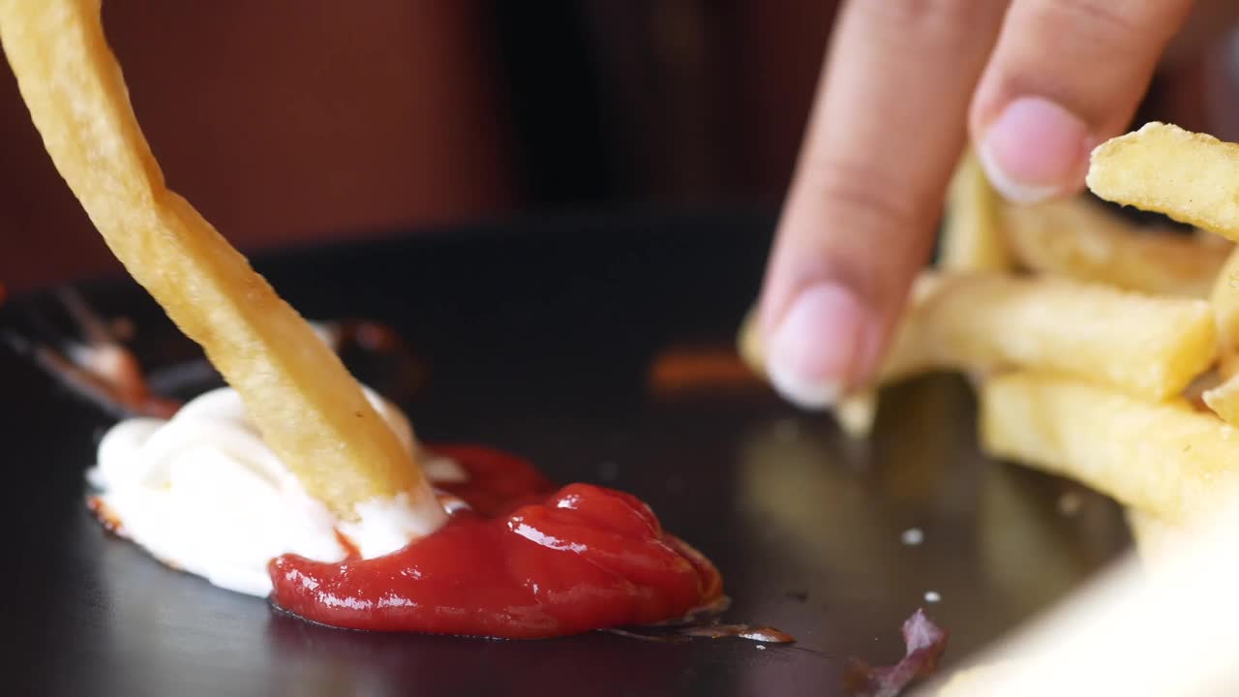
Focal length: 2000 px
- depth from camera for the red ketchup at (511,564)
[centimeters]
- 18.8cm
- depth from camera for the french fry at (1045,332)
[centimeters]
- 22.0cm
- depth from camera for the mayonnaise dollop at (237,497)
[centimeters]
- 19.3cm
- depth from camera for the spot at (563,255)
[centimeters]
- 31.3cm
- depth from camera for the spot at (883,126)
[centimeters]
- 24.0cm
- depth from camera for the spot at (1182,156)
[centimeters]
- 17.7cm
